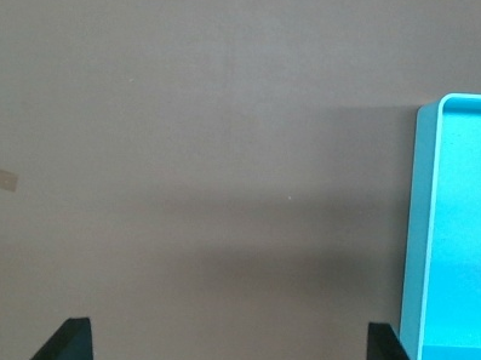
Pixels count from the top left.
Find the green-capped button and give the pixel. This photo doesn't show any green-capped button.
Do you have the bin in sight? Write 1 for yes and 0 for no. 1
